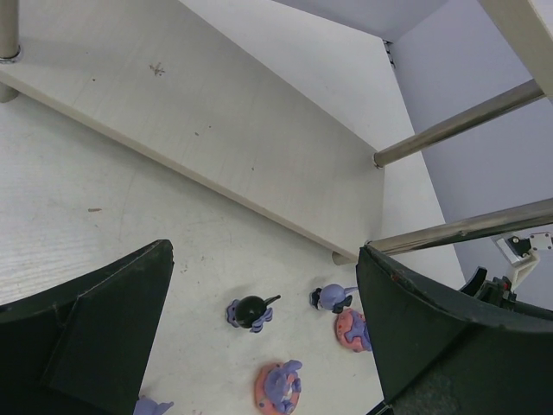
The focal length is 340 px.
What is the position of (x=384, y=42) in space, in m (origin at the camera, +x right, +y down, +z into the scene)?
(0.281, -0.430, 0.860)

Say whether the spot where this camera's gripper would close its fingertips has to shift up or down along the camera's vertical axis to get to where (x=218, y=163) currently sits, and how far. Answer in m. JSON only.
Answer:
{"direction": "up", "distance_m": 0.069}

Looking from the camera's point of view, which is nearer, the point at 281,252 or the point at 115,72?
the point at 115,72

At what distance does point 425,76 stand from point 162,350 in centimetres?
83.7

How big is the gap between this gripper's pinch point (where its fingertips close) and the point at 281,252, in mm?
324

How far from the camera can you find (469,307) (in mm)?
80

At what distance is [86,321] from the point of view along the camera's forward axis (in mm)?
84

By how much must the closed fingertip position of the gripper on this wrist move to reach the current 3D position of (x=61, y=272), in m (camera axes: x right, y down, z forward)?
(-0.193, 0.040, 0.163)

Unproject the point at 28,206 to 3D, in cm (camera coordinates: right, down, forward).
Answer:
(-22.8, -0.5, 31.0)

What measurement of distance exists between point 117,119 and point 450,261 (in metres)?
0.710

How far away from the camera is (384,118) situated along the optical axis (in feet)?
2.412

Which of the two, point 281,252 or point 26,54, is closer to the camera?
point 26,54

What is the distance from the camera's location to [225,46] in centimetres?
42.4

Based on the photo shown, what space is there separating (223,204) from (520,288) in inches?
26.88

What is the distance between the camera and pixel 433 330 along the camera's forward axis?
7.6cm

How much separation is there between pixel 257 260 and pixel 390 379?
1.130 ft

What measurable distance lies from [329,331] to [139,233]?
0.293 m

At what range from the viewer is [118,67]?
13.04 inches

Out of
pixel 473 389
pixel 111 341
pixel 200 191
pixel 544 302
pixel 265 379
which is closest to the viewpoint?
pixel 473 389

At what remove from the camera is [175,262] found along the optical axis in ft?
1.243

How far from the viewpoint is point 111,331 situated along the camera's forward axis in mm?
97

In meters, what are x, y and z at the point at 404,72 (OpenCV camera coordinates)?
(0.336, -0.360, 0.872)

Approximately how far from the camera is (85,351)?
0.084 m

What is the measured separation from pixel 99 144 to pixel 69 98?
0.074 m

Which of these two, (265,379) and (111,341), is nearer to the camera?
(111,341)

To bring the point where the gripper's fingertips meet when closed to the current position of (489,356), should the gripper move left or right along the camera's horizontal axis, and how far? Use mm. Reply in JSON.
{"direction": "right", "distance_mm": 41}

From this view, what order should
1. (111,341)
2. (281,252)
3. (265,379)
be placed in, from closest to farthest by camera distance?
(111,341) < (265,379) < (281,252)
